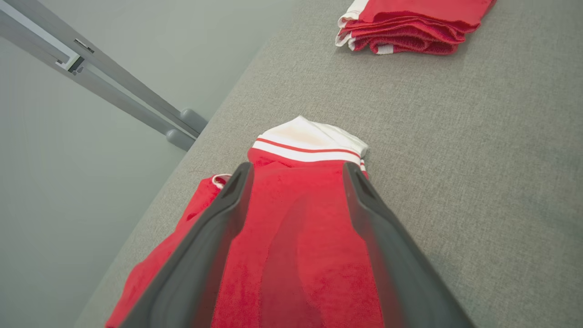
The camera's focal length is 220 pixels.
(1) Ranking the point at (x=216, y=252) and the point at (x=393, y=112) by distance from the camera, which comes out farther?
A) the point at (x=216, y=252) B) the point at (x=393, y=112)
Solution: B) the point at (x=393, y=112)
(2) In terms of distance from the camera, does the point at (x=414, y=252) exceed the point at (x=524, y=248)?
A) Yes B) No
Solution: B) No
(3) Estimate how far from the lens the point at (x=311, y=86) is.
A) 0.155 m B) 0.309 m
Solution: B) 0.309 m
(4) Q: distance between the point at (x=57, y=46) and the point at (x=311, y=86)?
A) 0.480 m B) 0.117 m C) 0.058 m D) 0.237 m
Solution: A) 0.480 m
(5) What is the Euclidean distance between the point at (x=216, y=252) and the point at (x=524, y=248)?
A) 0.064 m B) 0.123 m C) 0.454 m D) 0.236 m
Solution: D) 0.236 m
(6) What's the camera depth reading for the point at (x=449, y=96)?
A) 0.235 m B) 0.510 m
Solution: A) 0.235 m
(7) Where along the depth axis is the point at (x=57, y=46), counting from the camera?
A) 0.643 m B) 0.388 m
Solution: B) 0.388 m
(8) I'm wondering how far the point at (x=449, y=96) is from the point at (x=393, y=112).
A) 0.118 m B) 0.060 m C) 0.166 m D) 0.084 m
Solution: B) 0.060 m
